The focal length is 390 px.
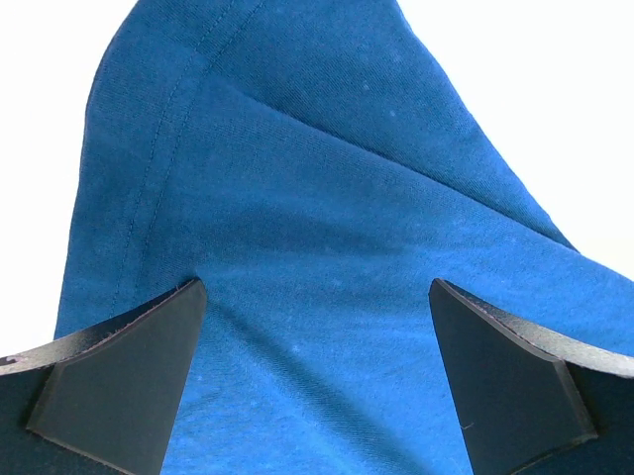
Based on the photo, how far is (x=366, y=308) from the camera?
0.170 meters

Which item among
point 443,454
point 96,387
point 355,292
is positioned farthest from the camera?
point 443,454

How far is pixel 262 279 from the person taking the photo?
0.156 metres

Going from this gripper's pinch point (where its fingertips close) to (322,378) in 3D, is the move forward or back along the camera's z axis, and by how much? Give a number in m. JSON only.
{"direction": "forward", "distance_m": 0.031}

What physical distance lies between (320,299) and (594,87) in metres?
0.147

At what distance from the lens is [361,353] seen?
0.180 meters

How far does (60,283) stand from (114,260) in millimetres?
22

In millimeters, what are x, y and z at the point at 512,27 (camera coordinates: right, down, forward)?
(77, -83, 146)

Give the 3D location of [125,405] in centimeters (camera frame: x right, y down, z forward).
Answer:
(-4.4, 3.8, 9.3)

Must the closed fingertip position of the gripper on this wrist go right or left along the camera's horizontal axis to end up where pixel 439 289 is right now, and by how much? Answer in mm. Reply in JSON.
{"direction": "right", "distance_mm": 48}

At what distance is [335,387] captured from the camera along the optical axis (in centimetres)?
18.4

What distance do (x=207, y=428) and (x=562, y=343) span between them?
0.152 m

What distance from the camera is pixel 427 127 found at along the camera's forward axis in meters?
0.148

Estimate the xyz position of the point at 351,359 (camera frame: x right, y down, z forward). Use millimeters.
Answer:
(19, 52, 180)

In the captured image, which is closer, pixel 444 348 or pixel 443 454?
pixel 444 348

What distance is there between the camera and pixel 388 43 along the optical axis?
5.32 inches

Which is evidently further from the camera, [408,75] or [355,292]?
[355,292]

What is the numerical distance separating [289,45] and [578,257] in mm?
158

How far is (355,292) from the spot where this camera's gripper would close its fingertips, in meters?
0.026

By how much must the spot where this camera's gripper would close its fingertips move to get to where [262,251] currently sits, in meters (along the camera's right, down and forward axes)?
(-0.017, -0.015, 0.002)

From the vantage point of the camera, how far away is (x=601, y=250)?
0.635 feet

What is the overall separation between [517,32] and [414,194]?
0.073 metres

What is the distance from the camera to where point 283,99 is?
0.137 m

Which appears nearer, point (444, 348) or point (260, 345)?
point (444, 348)

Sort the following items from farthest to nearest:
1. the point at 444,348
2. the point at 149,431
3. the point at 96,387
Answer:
the point at 444,348
the point at 149,431
the point at 96,387

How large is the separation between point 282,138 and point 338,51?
0.035m

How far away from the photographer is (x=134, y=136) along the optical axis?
5.15 inches
